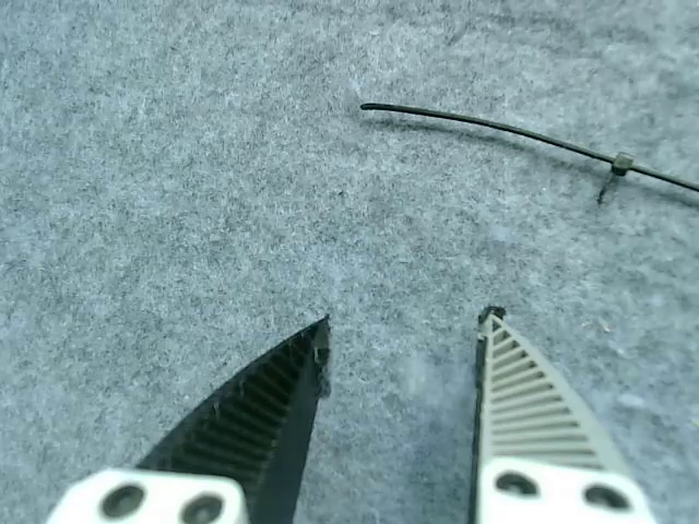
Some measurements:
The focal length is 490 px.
- Report the depth value at the spot at pixel <437, 357>. Answer in m.
- Approx. 0.140 meters
- what is the distance from camera to the spot at pixel <236, 325> minus the distance to the spot at pixel <632, 440>
Answer in m.
- Approx. 0.045 meters
- Estimate how far from the lens the spot at pixel <353, 275> is. Answer in m.
- Approx. 0.153 meters
- Straight-line distance, the spot at pixel <501, 94> to the spot at pixel <498, 74>, in m?
- Approx. 0.006 meters
